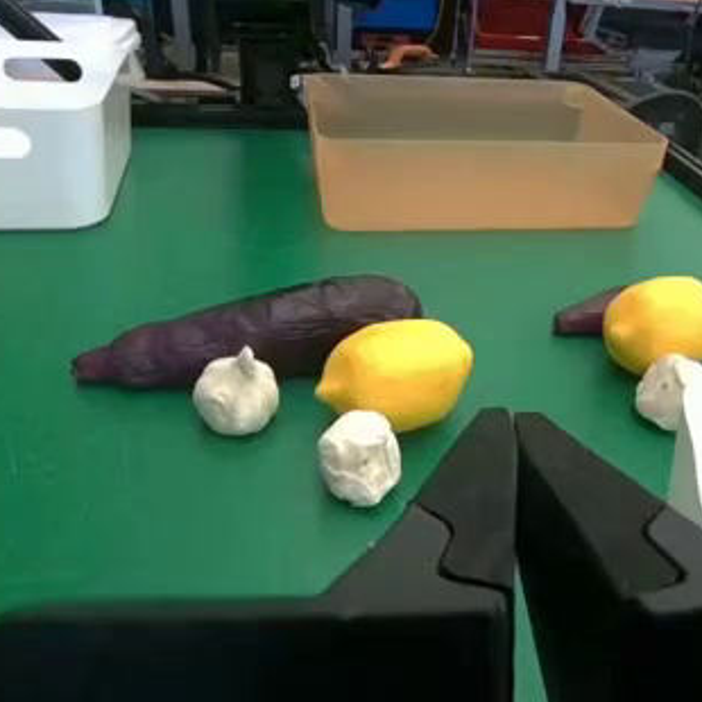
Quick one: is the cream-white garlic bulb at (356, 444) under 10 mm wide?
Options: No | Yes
No
